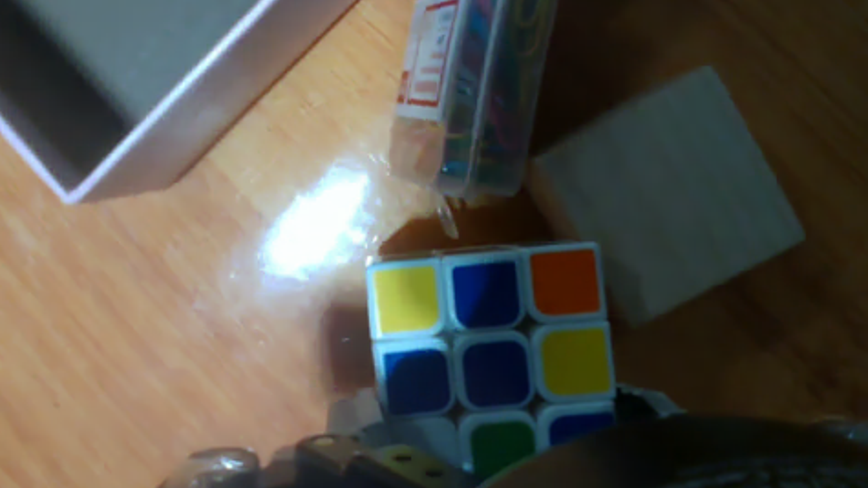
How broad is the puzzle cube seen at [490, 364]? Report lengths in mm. The puzzle cube seen at [490, 364]: about 15 mm.
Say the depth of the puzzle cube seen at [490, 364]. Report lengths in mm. Depth: 165 mm.
